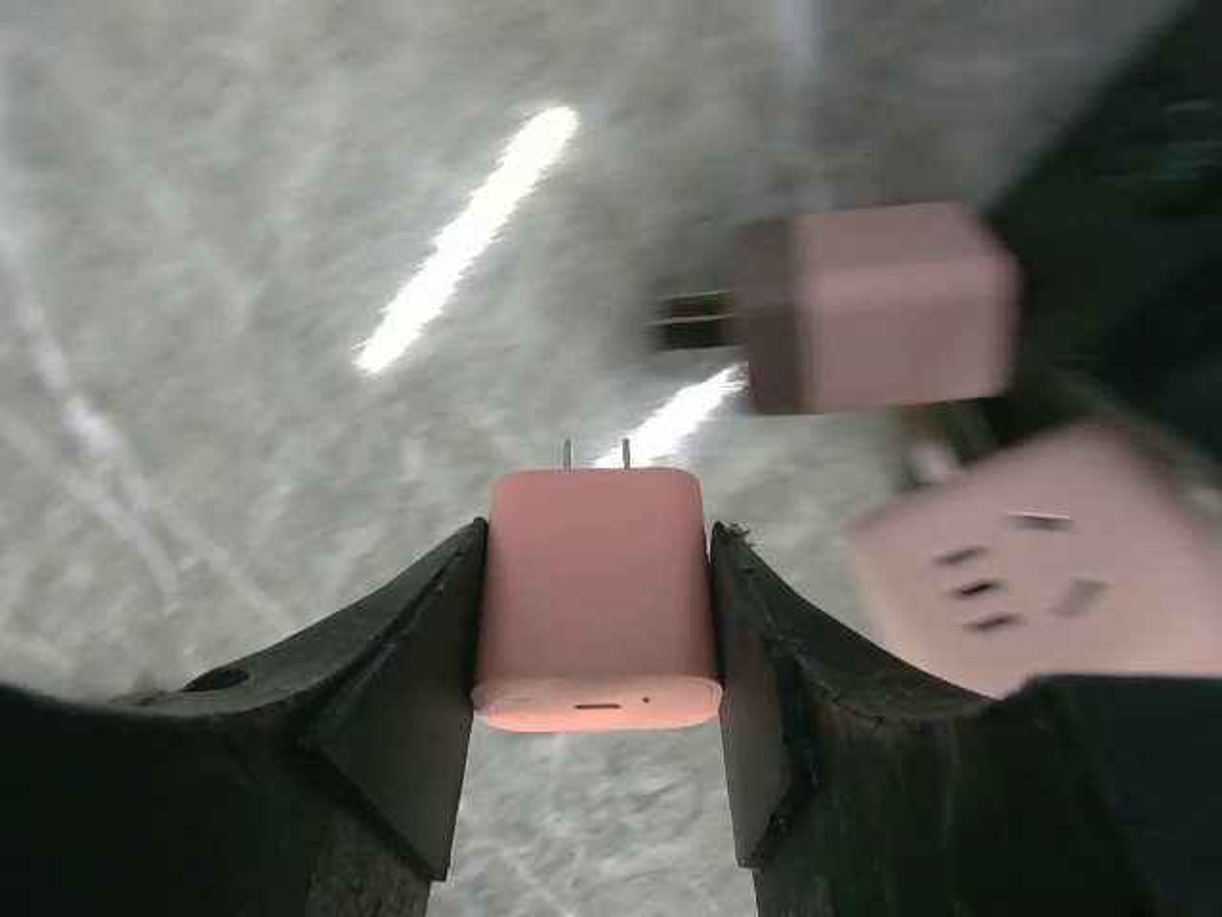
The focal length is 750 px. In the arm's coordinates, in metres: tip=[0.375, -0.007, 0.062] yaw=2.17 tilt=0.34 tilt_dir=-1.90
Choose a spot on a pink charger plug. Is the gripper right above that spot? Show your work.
Pink charger plug: pixel (596, 597)
Spot straight below the gripper: (599, 548)
Offset right in the picture ≈ 0.005 m
Offset up in the picture ≈ 0.009 m (measured parallel to the ground, though from here the point appears below the landing spot)
Picture right, in the arm's axes = (cos(yaw), sin(yaw)) = (cos(2.17), sin(2.17)) = (-0.564, 0.826)
Picture up, in the arm's axes = (-sin(yaw), cos(yaw)) = (-0.826, -0.564)
Move = offset right × picture right + offset up × picture up = 0.005 × (-0.564, 0.826) + 0.009 × (-0.826, -0.564) = (-0.010, -0.001) m
Target = tip + move = (0.375, -0.007) + (-0.010, -0.001) = (0.365, -0.008) m
Length of the move = √((-0.010)² + (-0.001)²) = 0.010 m
Lined up (within 0.02 m)? 0.010 < 0.02, so yes
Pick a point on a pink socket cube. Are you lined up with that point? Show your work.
Pink socket cube: pixel (1041, 564)
Spot straight below the gripper: (599, 548)
Offset right in the picture ≈ 0.080 m
Offset up in the picture ≈ 0.009 m (measured parallel to the ground, though from here the point appears below the landing spot)
Picture right, in the arm's axes = (cos(yaw), sin(yaw)) = (cos(2.17), sin(2.17)) = (-0.564, 0.826)
Picture up, in the arm's axes = (-sin(yaw), cos(yaw)) = (-0.826, -0.564)
Move = offset right × picture right + offset up × picture up = 0.080 × (-0.564, 0.826) + 0.009 × (-0.826, -0.564) = (-0.053, 0.061) m
Target = tip + move = (0.375, -0.007) + (-0.053, 0.061) = (0.322, 0.054) m
Length of the move = √((-0.053)² + 0.061²) = 0.081 m
Lined up (within 0.02 m)? 0.081 ≥ 0.02, so no
